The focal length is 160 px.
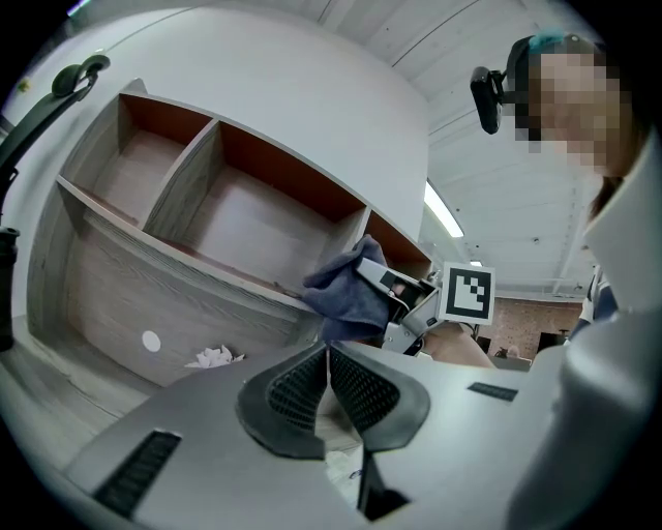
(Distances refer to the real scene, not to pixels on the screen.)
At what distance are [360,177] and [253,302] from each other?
45.0cm

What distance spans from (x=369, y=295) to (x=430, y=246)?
31.0 cm

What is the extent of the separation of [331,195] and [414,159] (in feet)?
1.980

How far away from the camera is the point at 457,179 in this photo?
1445 millimetres

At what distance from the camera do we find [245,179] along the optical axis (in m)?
0.300

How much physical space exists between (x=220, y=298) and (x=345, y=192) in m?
0.319

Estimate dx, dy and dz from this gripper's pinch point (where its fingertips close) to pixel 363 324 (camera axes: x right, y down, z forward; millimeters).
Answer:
(45, 33, 109)

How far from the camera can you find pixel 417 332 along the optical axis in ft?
0.509

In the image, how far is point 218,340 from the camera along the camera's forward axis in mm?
274

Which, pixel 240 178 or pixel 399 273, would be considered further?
pixel 240 178

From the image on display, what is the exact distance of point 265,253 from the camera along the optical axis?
322 millimetres

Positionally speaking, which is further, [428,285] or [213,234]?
[213,234]

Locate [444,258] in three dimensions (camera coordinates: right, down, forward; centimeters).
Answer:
(273.4, -18.1, 316.1)

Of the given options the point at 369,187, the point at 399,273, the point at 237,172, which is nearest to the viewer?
the point at 399,273

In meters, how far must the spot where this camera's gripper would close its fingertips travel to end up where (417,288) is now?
0.121

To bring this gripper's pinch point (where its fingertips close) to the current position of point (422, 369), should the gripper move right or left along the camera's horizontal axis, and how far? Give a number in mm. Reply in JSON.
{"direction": "right", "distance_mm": 38}

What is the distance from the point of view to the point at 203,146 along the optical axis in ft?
0.555

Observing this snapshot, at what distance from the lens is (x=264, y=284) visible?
302mm

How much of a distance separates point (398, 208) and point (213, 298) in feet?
1.978

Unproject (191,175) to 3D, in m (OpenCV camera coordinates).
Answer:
(-0.220, -0.148, 0.185)

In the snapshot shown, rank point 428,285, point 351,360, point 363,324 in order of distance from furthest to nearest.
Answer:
point 363,324
point 428,285
point 351,360

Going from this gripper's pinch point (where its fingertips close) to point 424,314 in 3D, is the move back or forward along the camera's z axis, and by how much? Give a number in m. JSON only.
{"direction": "forward", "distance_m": 0.039}

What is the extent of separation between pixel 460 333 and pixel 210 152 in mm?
459

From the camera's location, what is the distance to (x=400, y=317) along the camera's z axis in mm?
193

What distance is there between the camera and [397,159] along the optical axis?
1.722 feet

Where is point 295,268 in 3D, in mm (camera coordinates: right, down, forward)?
(-73, 6, 351)

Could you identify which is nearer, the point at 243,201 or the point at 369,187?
the point at 243,201
